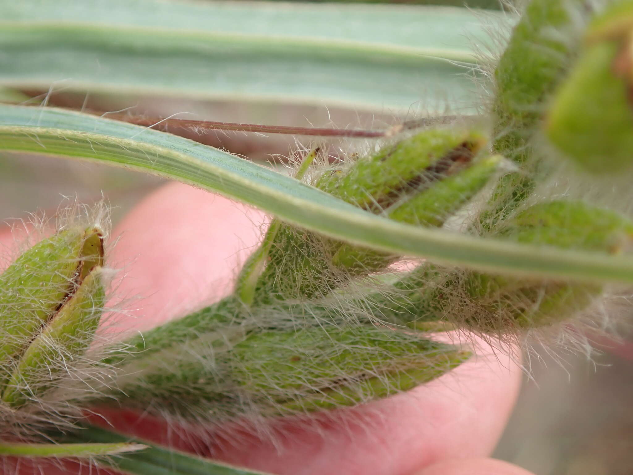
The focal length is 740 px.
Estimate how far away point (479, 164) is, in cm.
2.6
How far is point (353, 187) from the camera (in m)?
0.028
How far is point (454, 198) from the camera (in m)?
0.026
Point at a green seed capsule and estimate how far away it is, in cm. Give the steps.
Location: (335, 366)
Edges: (233, 372), (468, 355)
Span in the image = sqrt((468 - 233)^2 + (372 - 355)^2) = 236 px
Actual span ≈ 1.1 cm
Distance = focal length * actual span / span in the image = 740 * 1.1 / 236 = 3.4 cm
